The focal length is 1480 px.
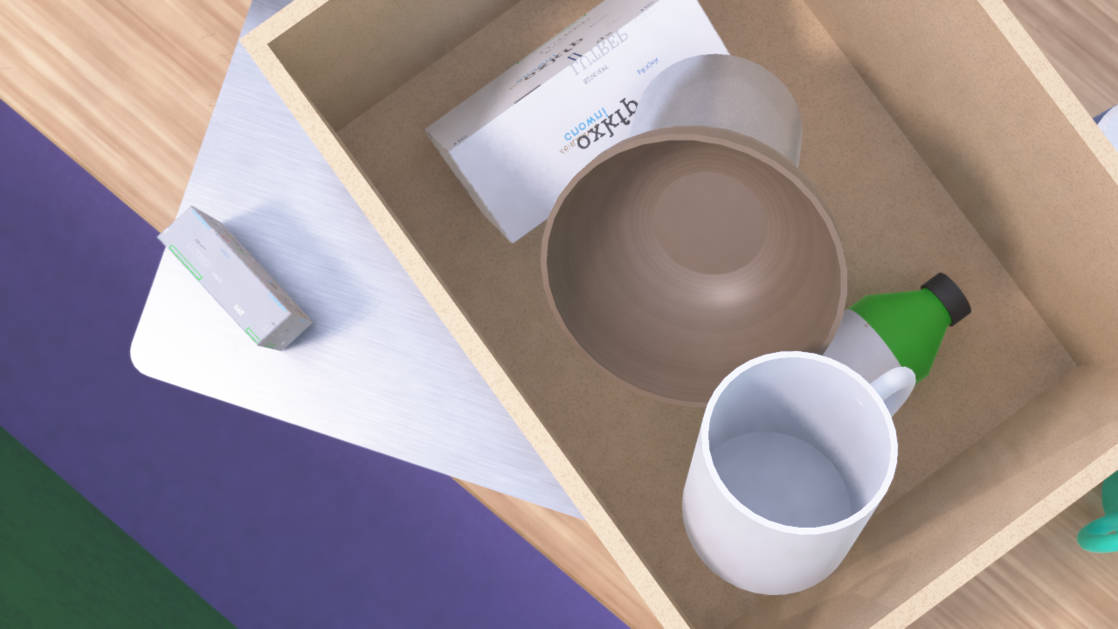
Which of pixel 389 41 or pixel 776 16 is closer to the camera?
pixel 389 41

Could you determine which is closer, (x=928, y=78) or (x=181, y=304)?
(x=928, y=78)

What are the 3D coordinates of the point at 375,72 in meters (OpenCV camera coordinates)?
(-0.105, -0.138, 0.848)

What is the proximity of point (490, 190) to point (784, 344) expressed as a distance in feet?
0.61

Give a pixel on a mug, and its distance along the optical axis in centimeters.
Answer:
(790, 468), 74.8 centimeters

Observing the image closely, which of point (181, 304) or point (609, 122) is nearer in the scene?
point (609, 122)

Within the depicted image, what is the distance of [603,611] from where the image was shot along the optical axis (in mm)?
1669

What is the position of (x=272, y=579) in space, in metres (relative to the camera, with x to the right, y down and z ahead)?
(-0.324, 0.299, 1.671)

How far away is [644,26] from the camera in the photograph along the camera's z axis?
80.6 cm

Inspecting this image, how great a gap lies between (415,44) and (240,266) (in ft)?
0.53

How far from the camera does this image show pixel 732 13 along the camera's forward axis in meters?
0.91

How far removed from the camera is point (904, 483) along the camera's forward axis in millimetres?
894

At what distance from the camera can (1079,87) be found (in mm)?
916

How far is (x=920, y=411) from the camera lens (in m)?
0.90

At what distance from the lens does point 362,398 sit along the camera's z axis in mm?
900

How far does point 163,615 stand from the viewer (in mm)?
1512

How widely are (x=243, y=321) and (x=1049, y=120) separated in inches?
17.28

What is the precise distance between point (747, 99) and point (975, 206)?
0.674 feet
